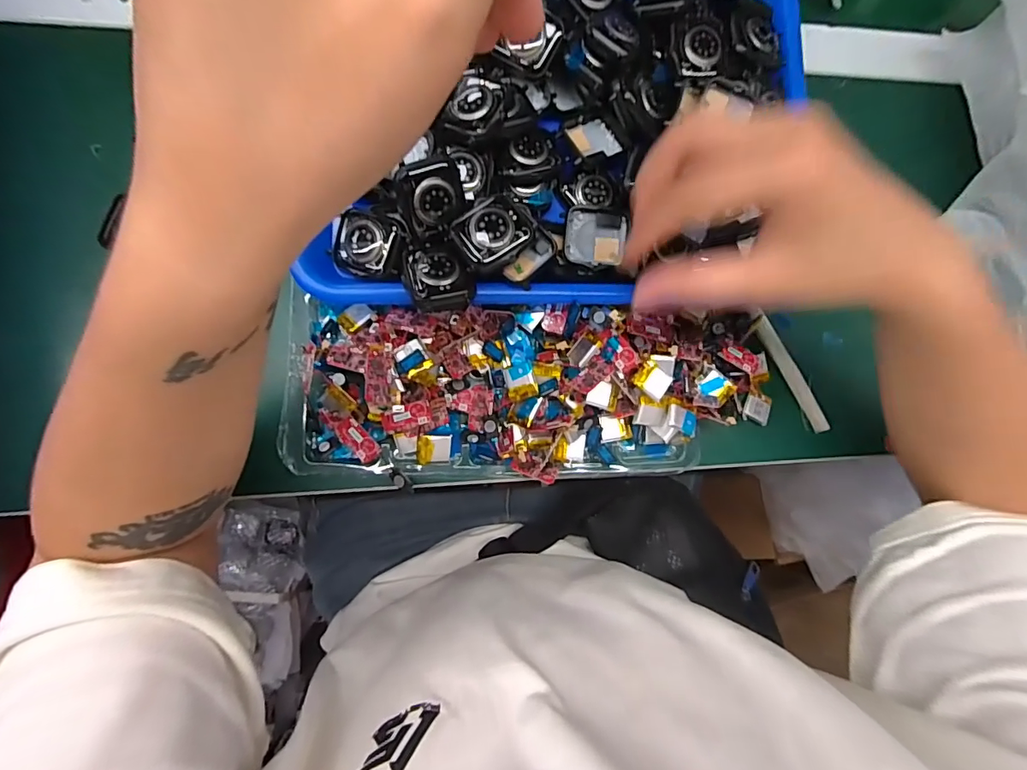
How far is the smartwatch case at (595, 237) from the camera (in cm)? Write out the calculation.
Edges: (564, 237), (626, 237)
Actual span ≈ 3.9 cm
Span in pixels = 626 - 564 = 62 px
Focal length ≈ 480 px
Distance from the camera = focal length · actual span / span in pixels = 480 · 3.9 / 62 = 30.2 cm
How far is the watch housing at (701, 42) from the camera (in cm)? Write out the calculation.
Edges: (698, 14), (698, 78)
Actual span ≈ 4.1 cm
Span in pixels = 78 - 14 = 64 px
Distance from the camera = focal length · actual span / span in pixels = 480 · 4.1 / 64 = 30.7 cm
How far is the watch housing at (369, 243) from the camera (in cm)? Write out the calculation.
Edges: (333, 239), (406, 239)
Actual span ≈ 4.2 cm
Span in pixels = 406 - 333 = 73 px
Distance from the camera = focal length · actual span / span in pixels = 480 · 4.2 / 73 = 27.6 cm
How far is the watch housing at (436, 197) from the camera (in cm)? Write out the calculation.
Edges: (421, 161), (443, 232)
Actual span ≈ 4.1 cm
Span in pixels = √((443 - 421)² + (232 - 161)²) = 74 px
Distance from the camera = focal length · actual span / span in pixels = 480 · 4.1 / 74 = 26.6 cm
